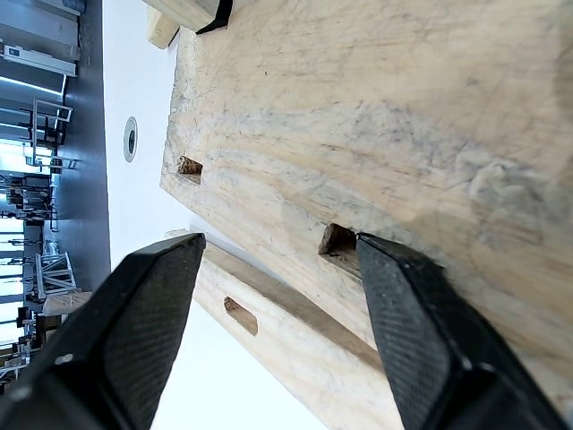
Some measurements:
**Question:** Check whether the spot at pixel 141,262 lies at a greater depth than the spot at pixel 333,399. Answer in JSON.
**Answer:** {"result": false}

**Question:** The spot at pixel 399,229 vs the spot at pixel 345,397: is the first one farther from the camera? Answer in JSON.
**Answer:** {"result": false}

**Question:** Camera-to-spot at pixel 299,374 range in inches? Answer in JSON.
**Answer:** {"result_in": 4.7}

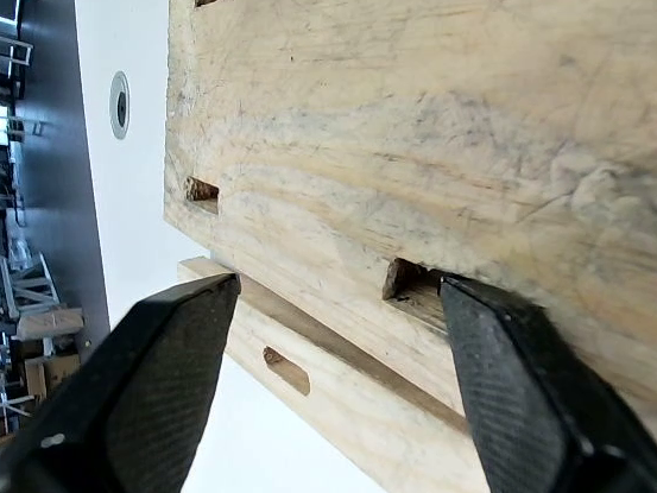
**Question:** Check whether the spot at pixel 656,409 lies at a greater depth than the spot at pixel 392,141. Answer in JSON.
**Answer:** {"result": false}

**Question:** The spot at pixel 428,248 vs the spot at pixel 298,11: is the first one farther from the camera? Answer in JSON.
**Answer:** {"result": false}

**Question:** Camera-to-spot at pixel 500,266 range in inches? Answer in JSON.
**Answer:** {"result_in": 3.5}

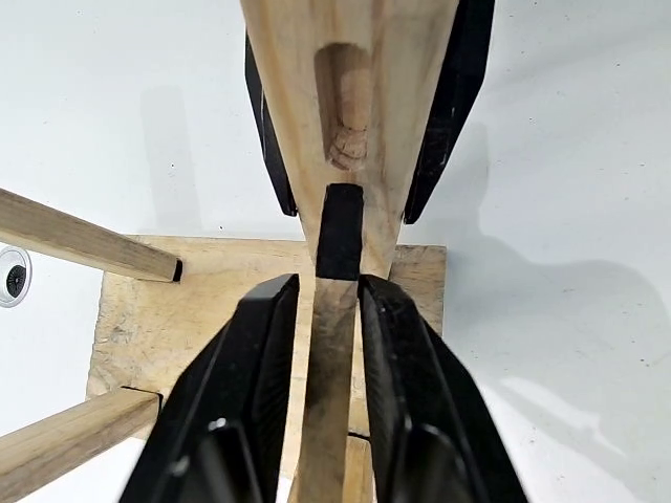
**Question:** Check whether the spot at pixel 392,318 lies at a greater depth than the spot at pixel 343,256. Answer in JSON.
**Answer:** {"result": false}

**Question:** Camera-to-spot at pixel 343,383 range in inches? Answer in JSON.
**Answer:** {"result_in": 3.6}

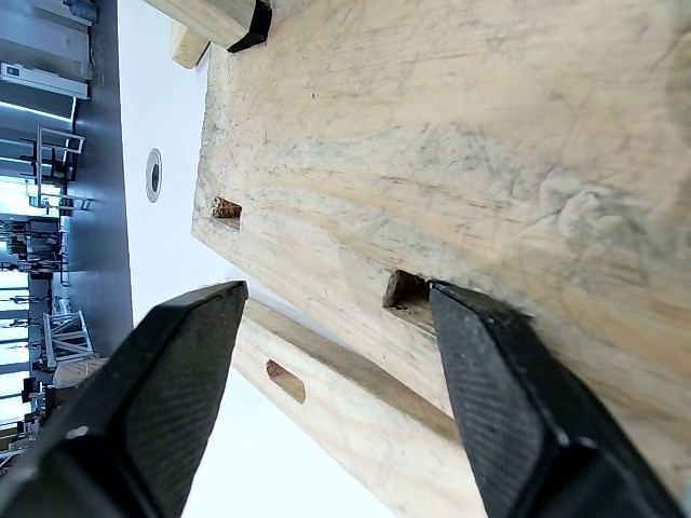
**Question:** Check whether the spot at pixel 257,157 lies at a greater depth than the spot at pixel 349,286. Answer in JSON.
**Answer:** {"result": true}

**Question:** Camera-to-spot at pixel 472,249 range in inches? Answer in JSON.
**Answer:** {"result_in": 3.6}

